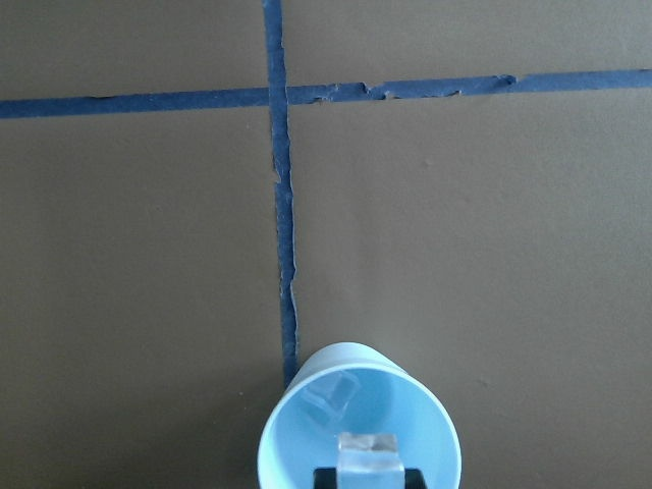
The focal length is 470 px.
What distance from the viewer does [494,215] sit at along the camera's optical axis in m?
0.258

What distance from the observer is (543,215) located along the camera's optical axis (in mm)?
259

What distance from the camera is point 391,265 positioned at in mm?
258

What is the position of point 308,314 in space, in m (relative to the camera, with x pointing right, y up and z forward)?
(-0.010, -0.039, 0.258)

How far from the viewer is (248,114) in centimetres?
25.5

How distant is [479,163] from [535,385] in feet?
0.416

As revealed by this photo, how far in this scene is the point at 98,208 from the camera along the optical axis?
0.255 metres

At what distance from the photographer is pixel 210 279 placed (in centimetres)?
25.7

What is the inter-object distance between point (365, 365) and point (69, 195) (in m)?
0.186

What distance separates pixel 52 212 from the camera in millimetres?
254

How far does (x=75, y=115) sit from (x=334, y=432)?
0.221 meters

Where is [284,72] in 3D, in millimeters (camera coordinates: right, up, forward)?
(-23, 92, 254)

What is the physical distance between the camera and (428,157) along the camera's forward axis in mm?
257

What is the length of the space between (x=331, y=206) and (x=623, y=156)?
0.163 metres

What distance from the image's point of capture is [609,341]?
0.261m

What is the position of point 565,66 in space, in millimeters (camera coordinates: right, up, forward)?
(130, 96, 257)

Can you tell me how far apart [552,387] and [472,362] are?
0.155 ft

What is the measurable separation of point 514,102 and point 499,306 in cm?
11.2
